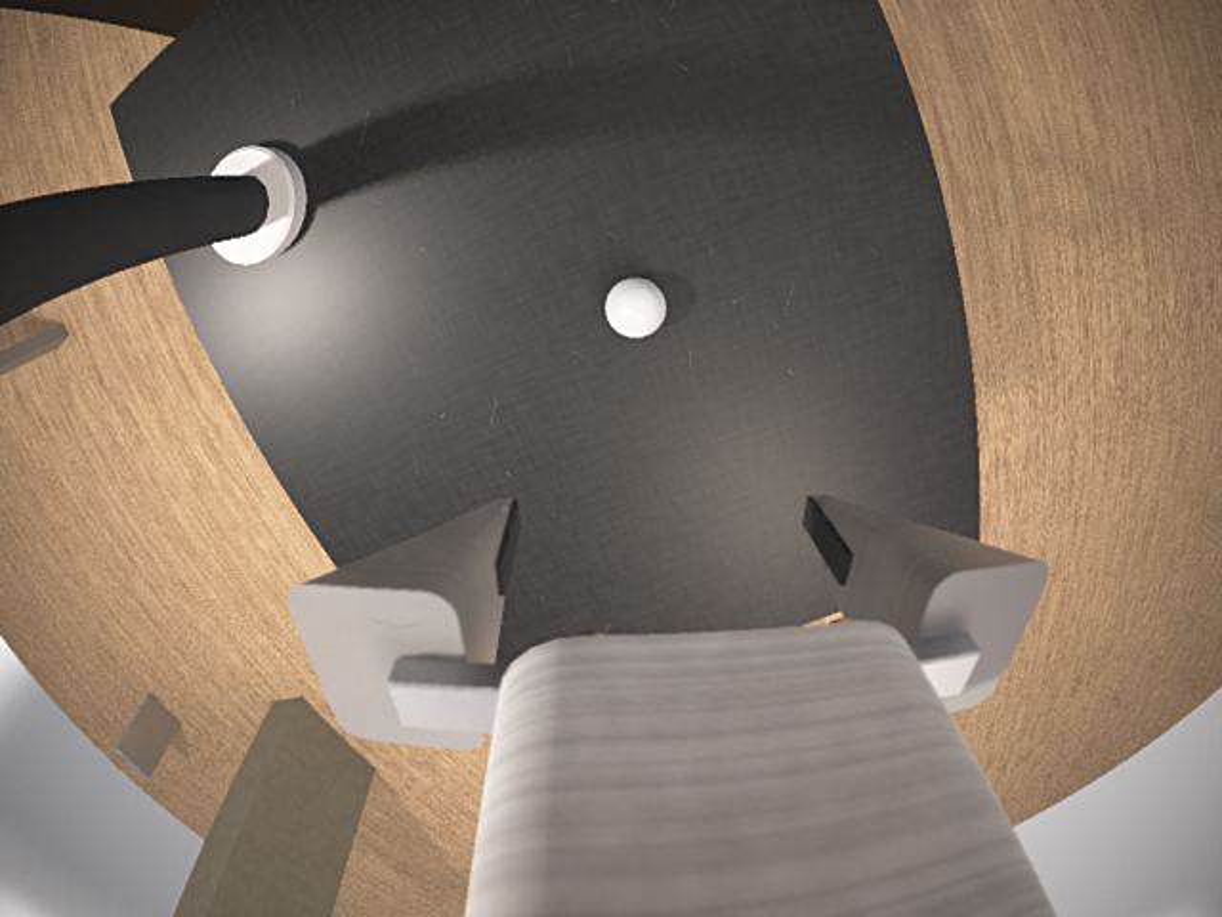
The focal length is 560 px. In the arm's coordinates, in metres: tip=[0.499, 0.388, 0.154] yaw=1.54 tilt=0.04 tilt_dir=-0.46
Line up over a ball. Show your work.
Ball: at (634, 308)
Going straight down, the gripper lands at: (629, 314)
Gap right in the image ≈ 0.003 m
Gap up in the image ≈ 0.004 m
Image right, in the arm's axes = (cos(yaw), sin(yaw)) = (cos(1.54), sin(1.54)) = (0.031, 1.000)
Image up, in the arm's axes = (-sin(yaw), cos(yaw)) = (-1.000, 0.031)
Move = gap right × image right + gap up × image up = 0.003 × (0.031, 1.000) + 0.004 × (-1.000, 0.031) = (-0.004, 0.003) m
Target = tip + move = (0.499, 0.388) + (-0.004, 0.003) = (0.495, 0.391) m
Distance to move = √((-0.004)² + 0.003²) = 0.005 m
Lined up already (within 0.02 m)? 0.005 < 0.02, so yes
